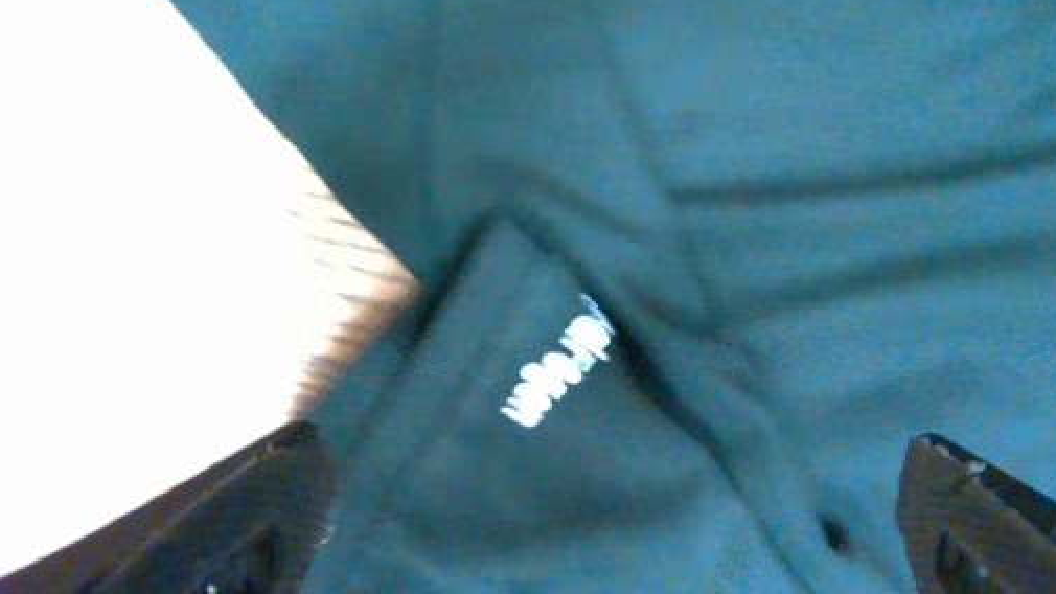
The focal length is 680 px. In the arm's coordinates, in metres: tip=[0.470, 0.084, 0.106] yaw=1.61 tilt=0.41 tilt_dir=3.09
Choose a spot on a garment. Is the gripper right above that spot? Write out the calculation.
Garment: at (831, 99)
Going straight down, the gripper lands at: (599, 315)
Error right in the picture ~ 0.070 m
Error up in the picture ~ 0.066 m
Picture right, in the arm's axes = (cos(yaw), sin(yaw)) = (cos(1.61), sin(1.61)) = (-0.039, 0.999)
Picture up, in the arm's axes = (-sin(yaw), cos(yaw)) = (-0.999, -0.039)
Move = error right * picture right + error up * picture up = 0.070 * (-0.039, 0.999) + 0.066 * (-0.999, -0.039) = (-0.069, 0.067) m
Goal = tip + move = (0.470, 0.084) + (-0.069, 0.067) = (0.401, 0.151) m
Length of the move = sqrt((-0.069)**2 + 0.067**2) = 0.096 m
Lined up (within 0.02 m)? 0.096 >= 0.02, so no
